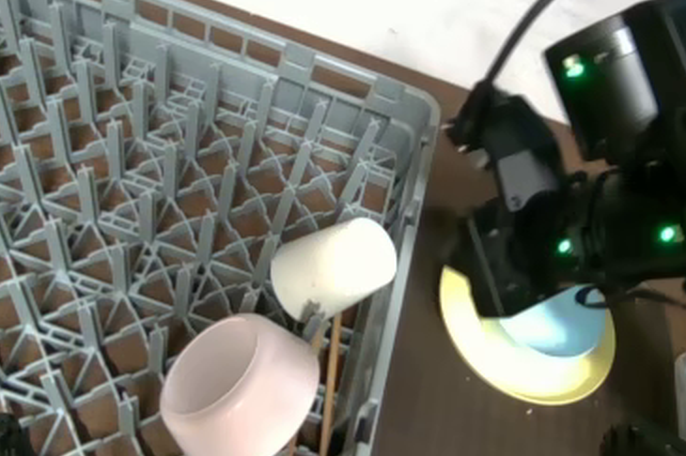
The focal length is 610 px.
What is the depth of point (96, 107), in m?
0.64
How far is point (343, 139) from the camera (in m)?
0.67
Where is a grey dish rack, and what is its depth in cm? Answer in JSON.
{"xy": [44, 214], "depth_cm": 54.7}
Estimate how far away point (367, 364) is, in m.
0.48
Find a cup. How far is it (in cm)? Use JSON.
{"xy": [239, 387], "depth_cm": 39.5}
